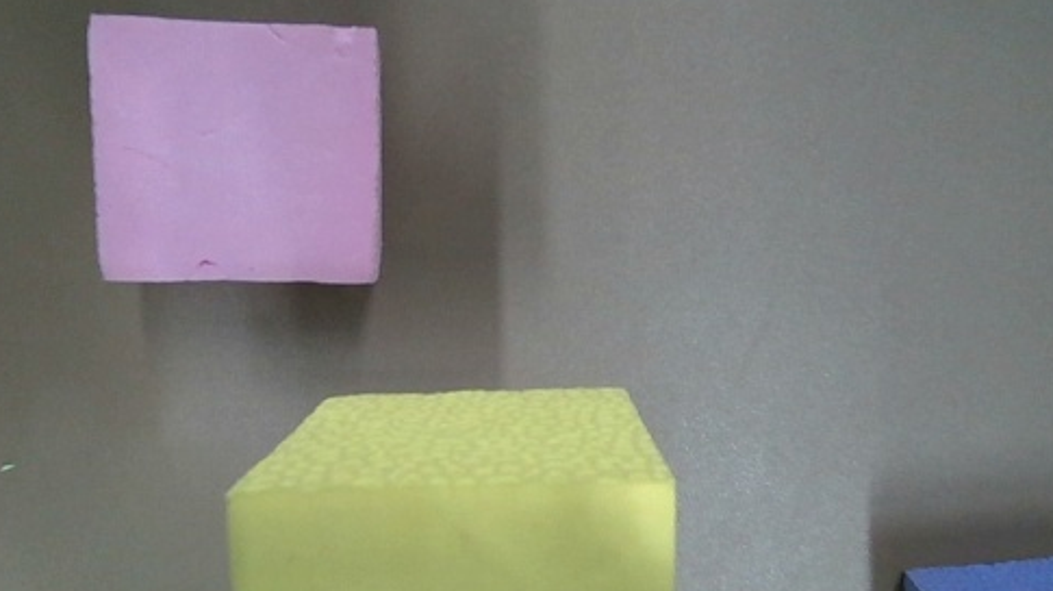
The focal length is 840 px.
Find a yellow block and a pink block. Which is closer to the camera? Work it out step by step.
Yellow block: pixel (454, 559), depth ≈ 11.0 cm
Pink block: pixel (233, 127), depth ≈ 19.3 cm
Compare the depths: 11.0 < 19.3
Closer to the camera: yellow block
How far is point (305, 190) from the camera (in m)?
0.20
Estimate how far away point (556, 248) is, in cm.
25.8
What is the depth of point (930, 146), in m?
0.25
